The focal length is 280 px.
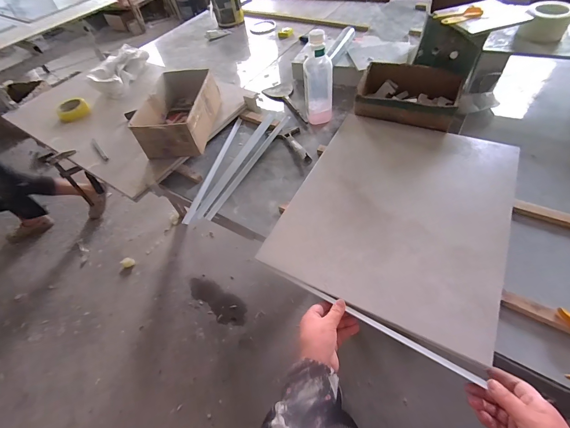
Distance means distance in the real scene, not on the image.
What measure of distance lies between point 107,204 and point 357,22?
5.866 ft

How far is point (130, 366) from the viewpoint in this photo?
1307mm

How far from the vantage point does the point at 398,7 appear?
1285mm

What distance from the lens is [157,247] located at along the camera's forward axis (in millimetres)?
1702

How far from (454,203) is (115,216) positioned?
191.9 centimetres

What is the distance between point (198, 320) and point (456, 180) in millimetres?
1273

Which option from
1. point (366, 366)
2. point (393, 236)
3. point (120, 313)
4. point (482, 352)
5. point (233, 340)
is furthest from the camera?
point (120, 313)

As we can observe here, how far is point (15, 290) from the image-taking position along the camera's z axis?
5.376ft

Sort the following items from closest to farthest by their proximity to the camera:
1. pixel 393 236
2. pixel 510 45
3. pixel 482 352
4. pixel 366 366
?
1. pixel 482 352
2. pixel 393 236
3. pixel 510 45
4. pixel 366 366

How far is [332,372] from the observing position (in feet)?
1.34

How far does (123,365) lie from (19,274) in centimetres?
99.1

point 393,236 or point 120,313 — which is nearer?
point 393,236

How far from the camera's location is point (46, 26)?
1.92 meters

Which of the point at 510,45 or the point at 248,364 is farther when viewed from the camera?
the point at 248,364

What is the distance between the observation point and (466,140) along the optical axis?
2.309ft

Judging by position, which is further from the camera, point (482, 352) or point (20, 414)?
point (20, 414)

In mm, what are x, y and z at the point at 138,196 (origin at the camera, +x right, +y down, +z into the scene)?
(-384, -47, 739)

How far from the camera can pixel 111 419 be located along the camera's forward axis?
3.869ft

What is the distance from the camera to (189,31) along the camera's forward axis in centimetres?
144.1

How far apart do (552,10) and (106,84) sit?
1.37 metres

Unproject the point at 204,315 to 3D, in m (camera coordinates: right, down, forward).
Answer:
(-0.405, 0.512, 1.415)

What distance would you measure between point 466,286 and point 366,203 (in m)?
0.25

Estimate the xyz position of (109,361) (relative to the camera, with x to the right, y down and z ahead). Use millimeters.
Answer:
(-836, 700, 1341)
